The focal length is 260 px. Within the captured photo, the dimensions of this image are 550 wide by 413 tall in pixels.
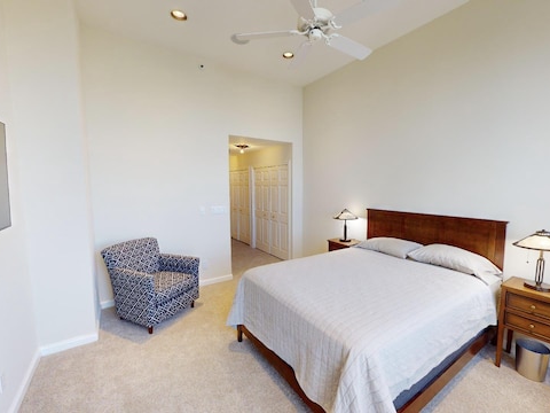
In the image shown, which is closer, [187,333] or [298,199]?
[187,333]

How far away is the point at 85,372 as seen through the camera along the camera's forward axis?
89.3 inches

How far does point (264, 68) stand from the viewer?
13.4 feet

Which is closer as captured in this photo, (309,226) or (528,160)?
(528,160)

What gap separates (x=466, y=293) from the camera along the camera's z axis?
1.99 metres

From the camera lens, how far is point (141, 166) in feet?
11.6

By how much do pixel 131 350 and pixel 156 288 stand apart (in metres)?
0.59

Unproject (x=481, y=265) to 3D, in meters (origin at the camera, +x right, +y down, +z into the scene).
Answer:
(1.91, 0.54, 2.33)

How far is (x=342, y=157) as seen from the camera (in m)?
4.16

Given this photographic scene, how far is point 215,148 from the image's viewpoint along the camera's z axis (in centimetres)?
403

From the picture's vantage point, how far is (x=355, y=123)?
388cm

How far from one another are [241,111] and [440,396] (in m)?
4.11

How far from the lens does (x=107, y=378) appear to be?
2.19 metres

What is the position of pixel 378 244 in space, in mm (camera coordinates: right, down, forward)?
(1277, 469, 3157)

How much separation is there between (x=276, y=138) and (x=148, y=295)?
123 inches

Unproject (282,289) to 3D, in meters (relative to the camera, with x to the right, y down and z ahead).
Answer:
(0.07, 0.66, 2.10)

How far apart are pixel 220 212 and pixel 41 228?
2.13 m

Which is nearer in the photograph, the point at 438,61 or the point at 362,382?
the point at 362,382

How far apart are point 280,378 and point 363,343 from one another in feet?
3.52

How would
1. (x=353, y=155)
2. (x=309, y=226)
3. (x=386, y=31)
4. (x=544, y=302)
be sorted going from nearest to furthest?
(x=544, y=302), (x=386, y=31), (x=353, y=155), (x=309, y=226)

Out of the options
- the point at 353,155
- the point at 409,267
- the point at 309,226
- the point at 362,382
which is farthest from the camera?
the point at 309,226

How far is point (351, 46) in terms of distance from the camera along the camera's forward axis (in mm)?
2180

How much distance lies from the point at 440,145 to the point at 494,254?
1.25 metres
